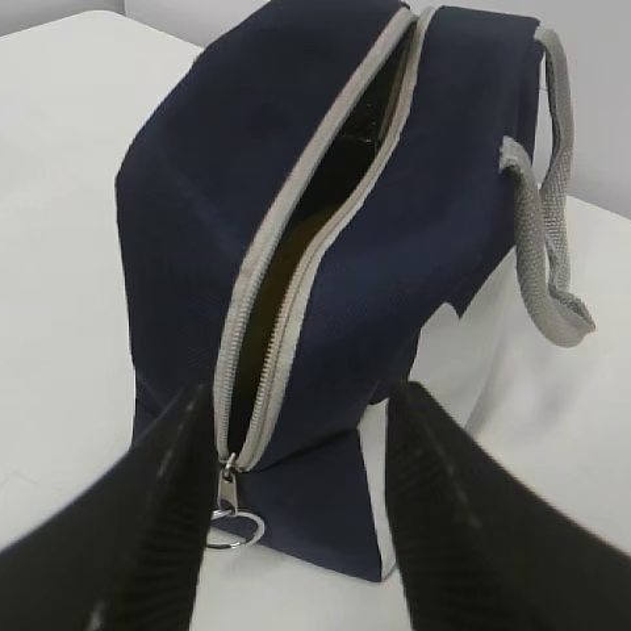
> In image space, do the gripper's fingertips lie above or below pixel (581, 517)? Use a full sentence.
The gripper's fingertips appear above pixel (581, 517) in the picture.
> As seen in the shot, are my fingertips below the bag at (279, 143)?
Yes.
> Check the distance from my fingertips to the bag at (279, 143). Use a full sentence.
The bag at (279, 143) sits 0.133m from the gripper's fingertips.
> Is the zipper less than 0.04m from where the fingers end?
No
